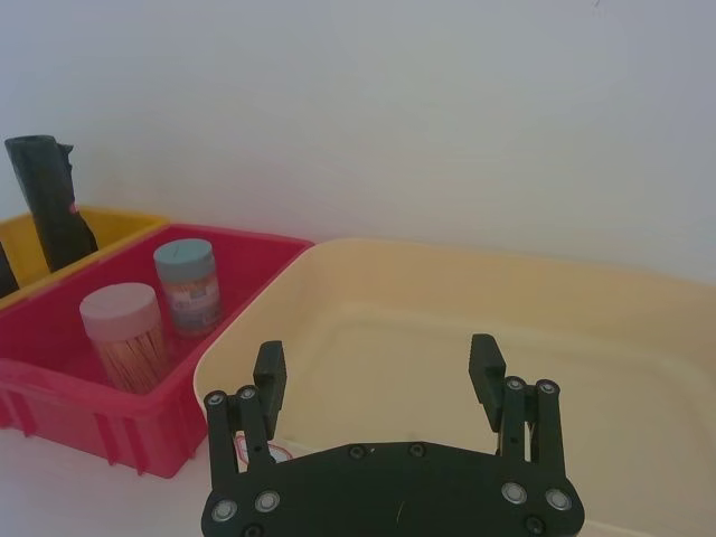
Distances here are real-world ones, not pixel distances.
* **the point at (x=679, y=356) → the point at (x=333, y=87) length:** 38.1 centimetres
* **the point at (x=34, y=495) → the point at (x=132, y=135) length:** 37.8 centimetres
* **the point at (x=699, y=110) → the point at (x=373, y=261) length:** 28.5 centimetres
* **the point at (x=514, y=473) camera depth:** 10.9 centimetres
